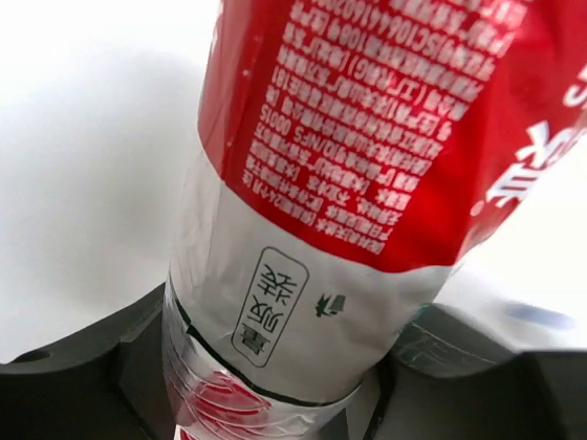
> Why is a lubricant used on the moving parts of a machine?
It reduces friction and wear between parts that rub together.
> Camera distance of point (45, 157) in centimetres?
26 cm
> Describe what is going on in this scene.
A shiny red and white package with printed writing is held between dark gripper fingers. The background is pale and blurry, with little detail to make out.
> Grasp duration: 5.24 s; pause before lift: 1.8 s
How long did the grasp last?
5.24 s
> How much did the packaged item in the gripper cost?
The photo doesn't show a price I can go by, so I can't tell.
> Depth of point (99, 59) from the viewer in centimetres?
25 cm
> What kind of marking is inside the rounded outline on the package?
There are dark printed characters inside the rounded outline.
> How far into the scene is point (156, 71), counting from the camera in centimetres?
26 cm
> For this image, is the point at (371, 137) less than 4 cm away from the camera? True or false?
false
